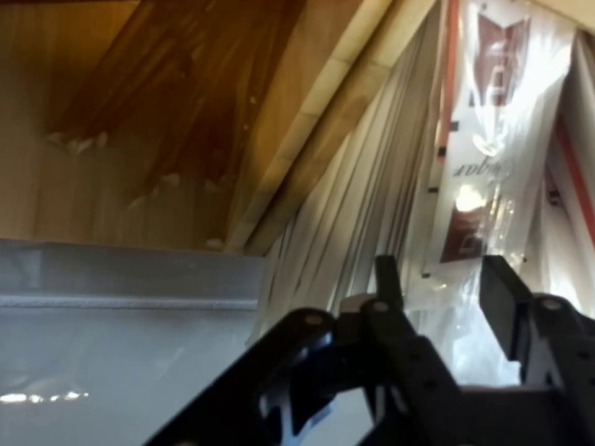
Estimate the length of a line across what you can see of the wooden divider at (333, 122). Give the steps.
Actual span ≈ 1.2 cm
Opposite edges: (321, 115), (350, 132)
Apparent span = sqrt((350 - 321)^2 + (132 - 115)^2) = 34 px
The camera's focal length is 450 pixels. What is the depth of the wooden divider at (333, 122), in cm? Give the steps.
Distance = focal length * actual span / apparent span = 450 * 1.2 / 34 = 15.9 cm
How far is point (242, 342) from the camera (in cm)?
26.6
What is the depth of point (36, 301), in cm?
21.9
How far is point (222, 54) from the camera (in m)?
0.171
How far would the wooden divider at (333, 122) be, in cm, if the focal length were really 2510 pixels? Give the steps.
Distance = focal length * actual span / apparent span = 2510 * 1.2 / 34 = 88.6 cm
